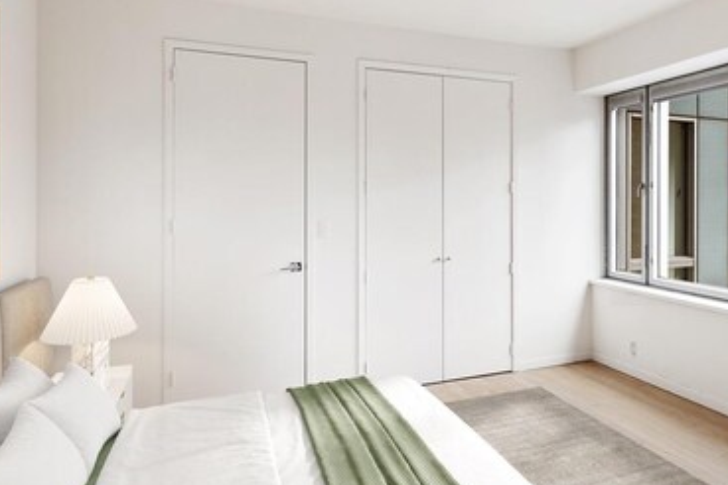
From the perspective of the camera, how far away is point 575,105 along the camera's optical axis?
465 centimetres

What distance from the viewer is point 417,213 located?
4.32 metres

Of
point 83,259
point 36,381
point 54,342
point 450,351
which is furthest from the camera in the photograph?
point 450,351

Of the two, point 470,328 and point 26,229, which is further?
point 470,328

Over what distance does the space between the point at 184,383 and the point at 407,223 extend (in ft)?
5.74

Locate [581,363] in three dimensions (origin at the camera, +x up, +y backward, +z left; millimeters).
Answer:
(-1002, -4760, -1802)

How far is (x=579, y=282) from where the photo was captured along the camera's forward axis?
478 cm

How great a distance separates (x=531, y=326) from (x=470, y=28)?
2348 mm

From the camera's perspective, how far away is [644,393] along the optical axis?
3990 mm

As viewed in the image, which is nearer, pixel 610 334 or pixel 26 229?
pixel 26 229

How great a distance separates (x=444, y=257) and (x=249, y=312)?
4.66 feet

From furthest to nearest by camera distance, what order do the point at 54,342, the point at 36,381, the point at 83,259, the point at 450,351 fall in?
1. the point at 450,351
2. the point at 83,259
3. the point at 54,342
4. the point at 36,381

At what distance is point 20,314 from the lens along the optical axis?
2908 millimetres

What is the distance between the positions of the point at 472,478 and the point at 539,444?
1.56 m

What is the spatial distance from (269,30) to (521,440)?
298 centimetres

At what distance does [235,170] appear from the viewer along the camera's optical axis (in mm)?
3922

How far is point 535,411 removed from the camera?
3.76 meters

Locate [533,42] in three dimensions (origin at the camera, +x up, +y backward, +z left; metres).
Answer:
(1.57, -4.42, -1.33)

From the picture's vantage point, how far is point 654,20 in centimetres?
367

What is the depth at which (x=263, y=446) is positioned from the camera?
7.25 feet

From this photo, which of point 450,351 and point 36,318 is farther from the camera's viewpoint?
point 450,351

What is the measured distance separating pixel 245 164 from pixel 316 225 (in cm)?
60

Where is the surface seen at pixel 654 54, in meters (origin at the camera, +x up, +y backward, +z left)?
(1.27, -3.69, -1.95)
